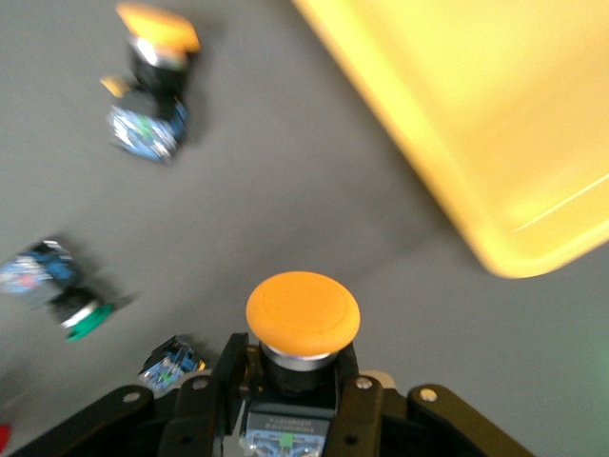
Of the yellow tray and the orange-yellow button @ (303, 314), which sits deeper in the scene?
the yellow tray
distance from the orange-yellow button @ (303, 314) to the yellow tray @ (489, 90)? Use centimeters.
approximately 20.4cm
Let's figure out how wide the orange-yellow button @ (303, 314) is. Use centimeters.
approximately 3.7cm
